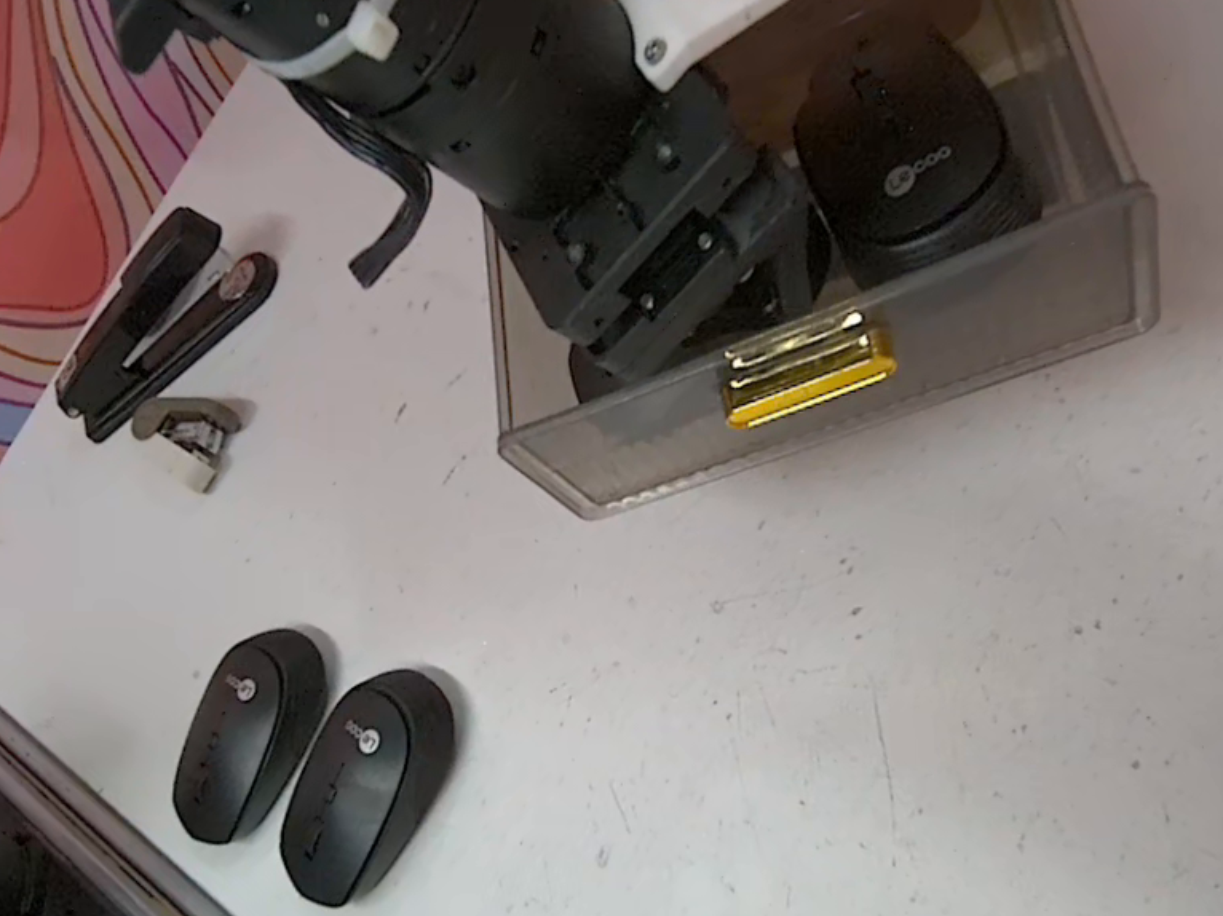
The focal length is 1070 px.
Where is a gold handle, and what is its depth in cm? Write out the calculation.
Pixel: (819, 358)
Edges: (725, 393), (887, 336)
Apparent size = √((887 − 725)² + (393 − 336)²) = 172 px
Real size ≈ 5.0 cm
Distance = focal length × real size ÷ apparent size = 1070 × 5.0 ÷ 172 = 31.1 cm
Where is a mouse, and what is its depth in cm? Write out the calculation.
Pixel: (383, 750)
Edges: (308, 754), (421, 817)
Apparent size = √((421 − 308)² + (817 − 754)²) = 129 px
Real size ≈ 5.6 cm
Distance = focal length × real size ÷ apparent size = 1070 × 5.6 ÷ 129 = 46.4 cm
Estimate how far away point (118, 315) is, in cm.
64.3
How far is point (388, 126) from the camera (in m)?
0.248
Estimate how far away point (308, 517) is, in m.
0.560
